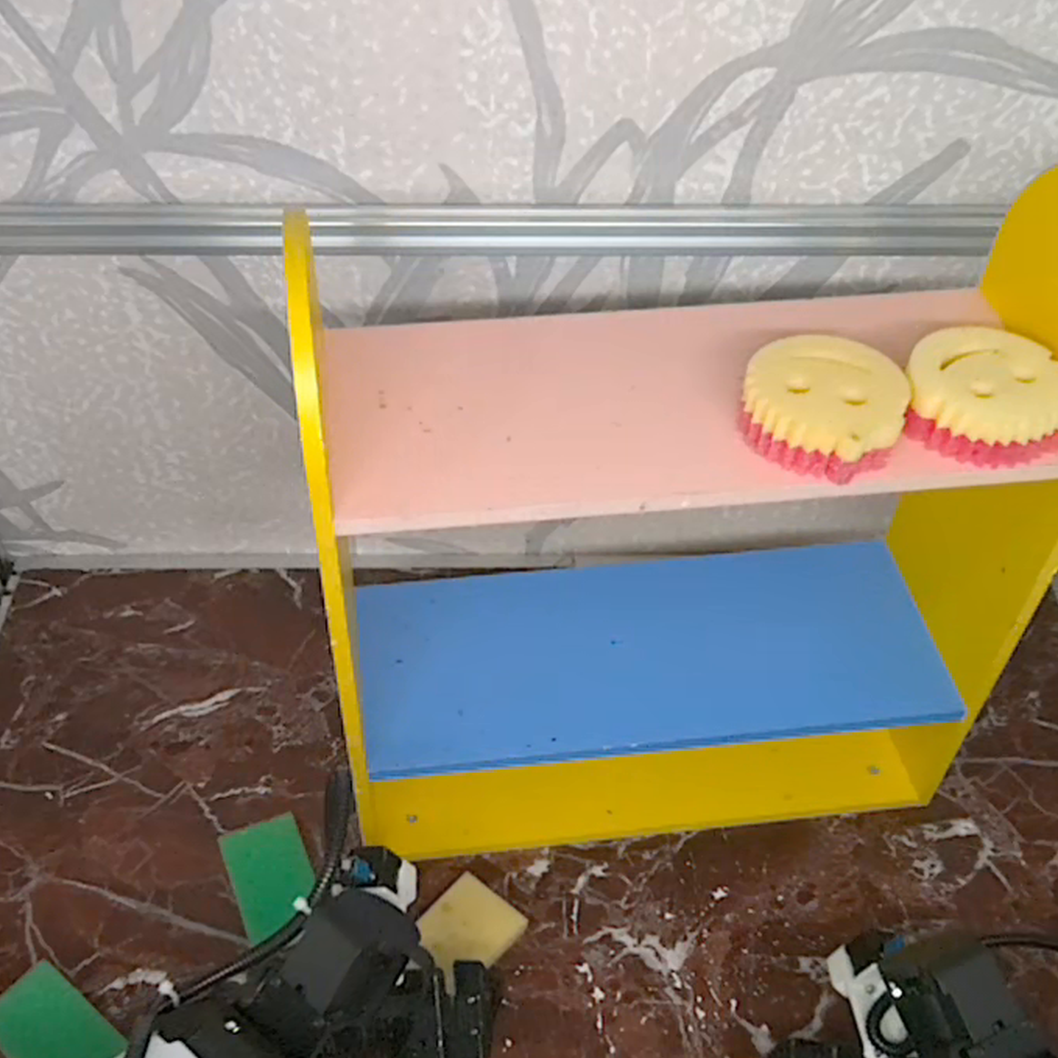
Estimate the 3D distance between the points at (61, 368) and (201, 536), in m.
0.24
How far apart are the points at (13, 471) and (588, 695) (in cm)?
66.0
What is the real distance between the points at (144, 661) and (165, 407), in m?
0.25
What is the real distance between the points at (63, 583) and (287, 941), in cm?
69.3
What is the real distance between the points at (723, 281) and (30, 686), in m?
0.77
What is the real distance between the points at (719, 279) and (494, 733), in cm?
46.3
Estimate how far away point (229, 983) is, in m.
0.67
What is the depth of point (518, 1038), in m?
0.91
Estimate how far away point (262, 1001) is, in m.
0.67
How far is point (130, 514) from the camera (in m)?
1.23
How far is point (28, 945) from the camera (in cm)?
95.9
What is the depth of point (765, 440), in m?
0.72
